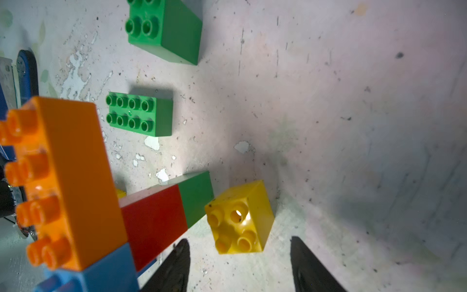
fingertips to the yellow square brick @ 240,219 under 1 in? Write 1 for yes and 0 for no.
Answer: 1
